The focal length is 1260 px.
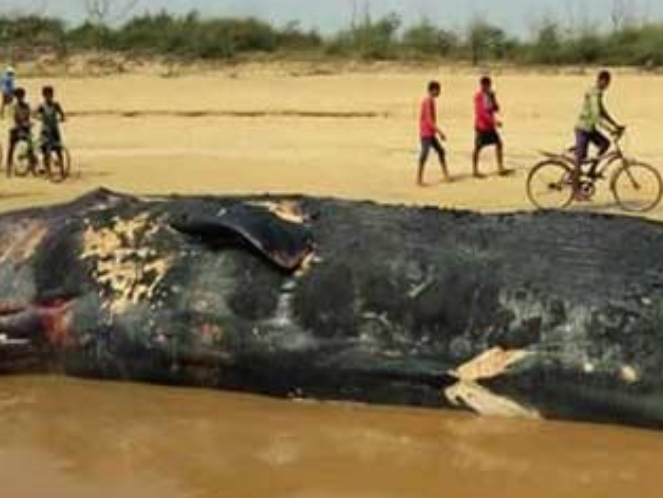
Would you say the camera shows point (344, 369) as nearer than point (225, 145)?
Yes

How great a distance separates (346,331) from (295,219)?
822 millimetres

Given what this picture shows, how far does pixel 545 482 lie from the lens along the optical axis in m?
5.45

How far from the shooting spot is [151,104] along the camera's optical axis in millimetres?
34359

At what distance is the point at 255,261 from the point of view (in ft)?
22.7

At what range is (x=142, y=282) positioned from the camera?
7.11 meters

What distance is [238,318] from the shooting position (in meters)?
6.83

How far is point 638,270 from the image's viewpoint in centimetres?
632

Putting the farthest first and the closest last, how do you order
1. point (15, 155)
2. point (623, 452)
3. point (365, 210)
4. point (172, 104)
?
point (172, 104) > point (15, 155) > point (365, 210) > point (623, 452)

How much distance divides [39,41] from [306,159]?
82.9ft

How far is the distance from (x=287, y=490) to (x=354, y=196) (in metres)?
14.4

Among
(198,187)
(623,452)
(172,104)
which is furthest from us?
(172,104)

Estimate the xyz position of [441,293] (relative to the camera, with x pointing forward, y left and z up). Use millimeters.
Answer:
(6502, -568, -229)

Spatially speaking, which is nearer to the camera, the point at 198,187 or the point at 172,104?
the point at 198,187

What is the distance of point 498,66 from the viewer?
39.9 metres

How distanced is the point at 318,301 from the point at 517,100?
26703 mm

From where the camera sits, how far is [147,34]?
4584 centimetres

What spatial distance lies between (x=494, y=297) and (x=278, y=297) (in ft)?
3.86

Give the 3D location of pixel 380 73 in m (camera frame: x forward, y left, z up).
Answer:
(39.31, -1.52, 5.47)

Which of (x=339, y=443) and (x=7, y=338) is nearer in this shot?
(x=339, y=443)

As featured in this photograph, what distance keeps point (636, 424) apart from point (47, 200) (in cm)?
1527

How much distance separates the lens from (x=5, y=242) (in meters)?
7.77

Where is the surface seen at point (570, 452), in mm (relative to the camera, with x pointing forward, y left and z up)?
(5809, -1109, -945)
